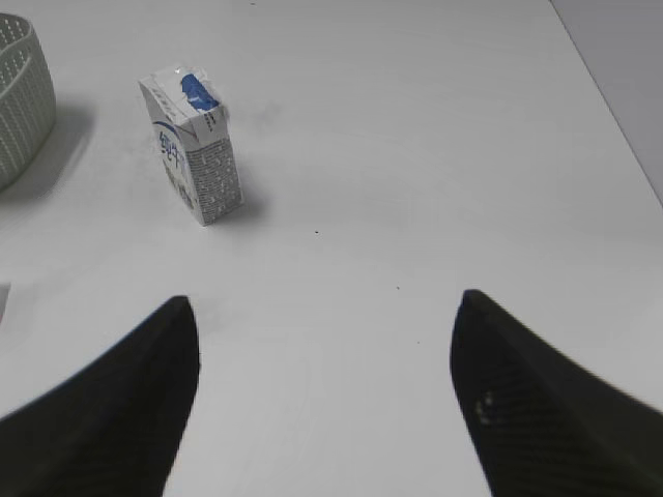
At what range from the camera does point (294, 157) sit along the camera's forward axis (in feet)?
1.49

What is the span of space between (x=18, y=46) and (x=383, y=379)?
1.234 feet

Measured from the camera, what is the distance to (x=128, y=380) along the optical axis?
8.3 cm

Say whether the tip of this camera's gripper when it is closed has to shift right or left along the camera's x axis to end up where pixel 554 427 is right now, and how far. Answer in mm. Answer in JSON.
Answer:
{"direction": "right", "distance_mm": 33}

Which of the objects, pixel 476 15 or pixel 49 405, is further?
pixel 476 15

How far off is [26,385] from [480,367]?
329mm

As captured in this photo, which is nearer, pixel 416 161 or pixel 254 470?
pixel 254 470

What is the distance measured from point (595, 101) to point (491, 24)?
0.511ft

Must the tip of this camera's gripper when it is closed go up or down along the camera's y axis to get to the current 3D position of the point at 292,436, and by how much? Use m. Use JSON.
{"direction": "down", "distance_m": 0.100}

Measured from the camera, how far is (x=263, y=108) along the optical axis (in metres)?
0.50

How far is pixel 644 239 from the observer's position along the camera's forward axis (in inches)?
15.64

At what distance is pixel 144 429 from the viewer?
89 millimetres

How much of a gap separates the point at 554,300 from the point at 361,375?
150mm

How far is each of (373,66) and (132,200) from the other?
0.913 feet

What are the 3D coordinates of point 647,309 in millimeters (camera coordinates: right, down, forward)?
(221, 56, 361)

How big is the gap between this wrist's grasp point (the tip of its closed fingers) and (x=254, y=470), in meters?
0.21

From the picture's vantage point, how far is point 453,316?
0.36 metres

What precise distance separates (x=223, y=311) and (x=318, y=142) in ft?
0.61

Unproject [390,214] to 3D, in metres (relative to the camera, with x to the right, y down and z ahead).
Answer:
(0.046, -0.012, 0.414)

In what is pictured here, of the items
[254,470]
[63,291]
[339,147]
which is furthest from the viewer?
[339,147]

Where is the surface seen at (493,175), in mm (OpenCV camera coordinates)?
(138, -47, 439)

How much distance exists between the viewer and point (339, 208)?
0.42 metres

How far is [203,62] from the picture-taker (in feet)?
1.78

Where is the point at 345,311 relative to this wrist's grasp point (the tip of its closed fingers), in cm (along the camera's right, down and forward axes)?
(1.0, 3.3, 23.9)

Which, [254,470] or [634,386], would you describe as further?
[634,386]

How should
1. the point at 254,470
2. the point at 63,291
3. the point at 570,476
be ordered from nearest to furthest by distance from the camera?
the point at 570,476 < the point at 254,470 < the point at 63,291

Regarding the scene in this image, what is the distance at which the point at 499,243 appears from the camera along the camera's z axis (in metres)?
0.40
